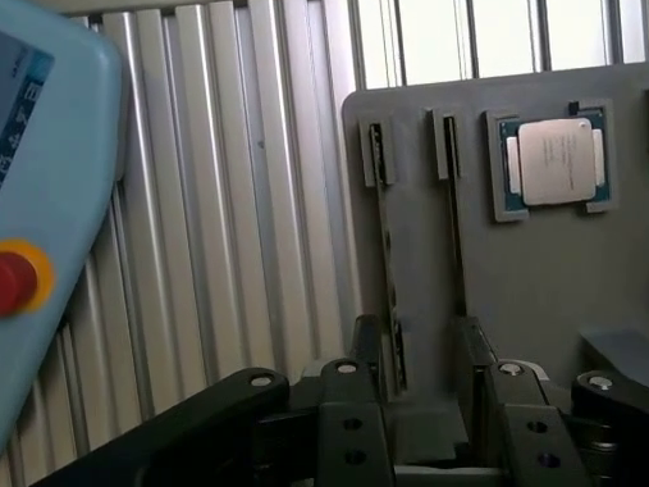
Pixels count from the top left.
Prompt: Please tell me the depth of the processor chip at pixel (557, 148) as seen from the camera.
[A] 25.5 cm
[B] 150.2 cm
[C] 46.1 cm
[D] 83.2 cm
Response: A

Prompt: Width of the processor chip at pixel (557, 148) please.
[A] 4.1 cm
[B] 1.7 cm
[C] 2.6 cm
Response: A

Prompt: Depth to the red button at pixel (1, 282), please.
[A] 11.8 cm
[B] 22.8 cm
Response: B

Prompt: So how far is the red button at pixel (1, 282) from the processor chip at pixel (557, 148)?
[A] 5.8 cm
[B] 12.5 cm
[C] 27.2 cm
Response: C

